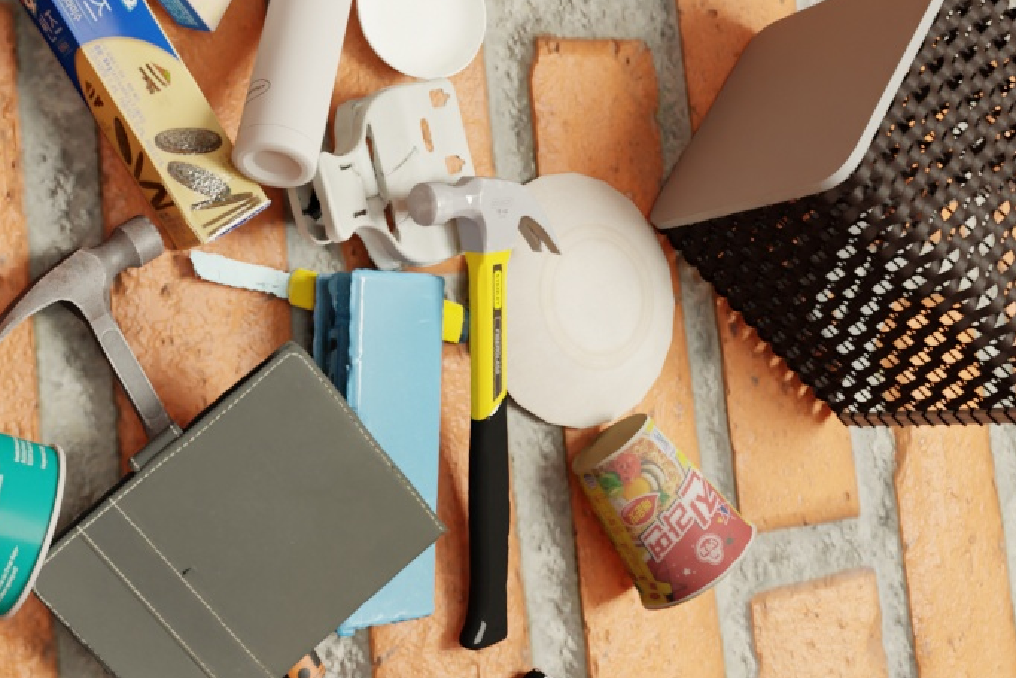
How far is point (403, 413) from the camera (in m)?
0.881
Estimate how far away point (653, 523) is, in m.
0.931
